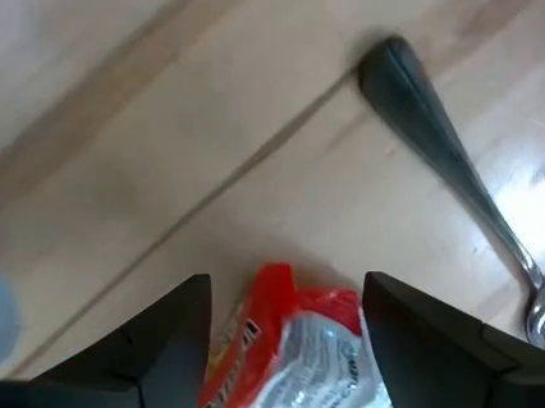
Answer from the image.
In the gripper's forward direction, the gap from the tips to the spoon at (x=465, y=189) measures 48 mm.
To line the gripper up with the red-and-white packet at (x=292, y=374), it should move 1 mm to the left and 21 mm down.
To point right at the spoon at (x=465, y=189), I need to shift 64 mm to the right and 16 mm up.
